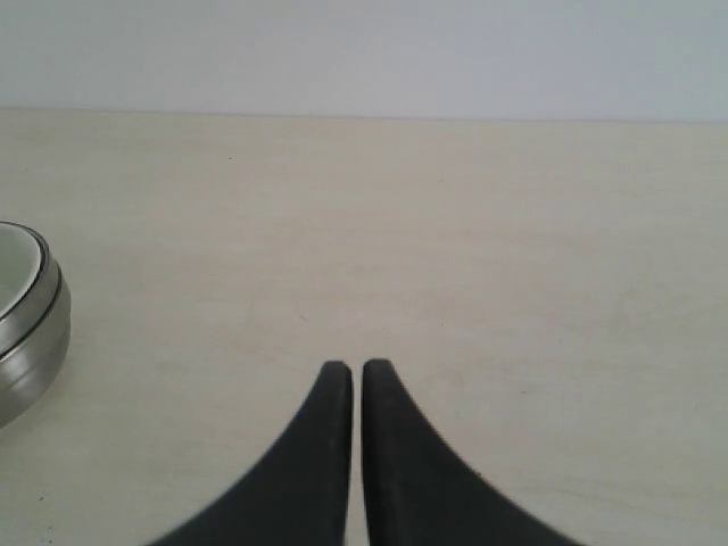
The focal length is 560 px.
(1) Could you check if point column 370, row 121 is closer to the camera than 1 metre?
Solution: Yes.
(2) Looking at this photo, what's the depth of point column 46, row 325?
Solution: Estimated at 0.306 metres.
(3) What's the camera's distance to point column 586, row 92?
Solution: Close to 0.619 metres.
(4) Let me know whether point column 274, row 196 is farther from the camera than 0.2 metres.
Solution: Yes.
(5) Could you estimate how far point column 521, row 106 is from the camera?
Solution: 0.640 metres from the camera.
(6) Depth of point column 404, row 350 from the viewer?
Solution: Around 0.361 metres.
(7) please estimate depth for point column 122, row 192
Solution: Point column 122, row 192 sits about 0.542 metres away.
